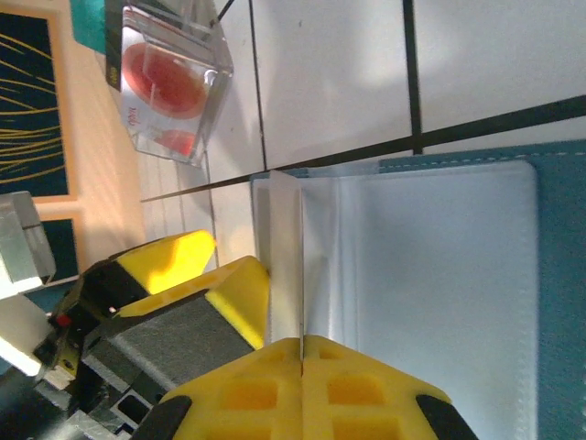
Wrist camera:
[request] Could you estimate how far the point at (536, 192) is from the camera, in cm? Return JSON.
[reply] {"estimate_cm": 7.5}
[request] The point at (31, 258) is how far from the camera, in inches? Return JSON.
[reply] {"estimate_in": 6.2}
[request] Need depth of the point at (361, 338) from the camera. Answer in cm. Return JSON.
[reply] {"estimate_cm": 12.6}
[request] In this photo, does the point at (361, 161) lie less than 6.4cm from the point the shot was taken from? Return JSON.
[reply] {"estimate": false}
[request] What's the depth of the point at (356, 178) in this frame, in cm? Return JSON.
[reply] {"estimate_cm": 12.2}
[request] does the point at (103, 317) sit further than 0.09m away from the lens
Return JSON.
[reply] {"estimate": true}
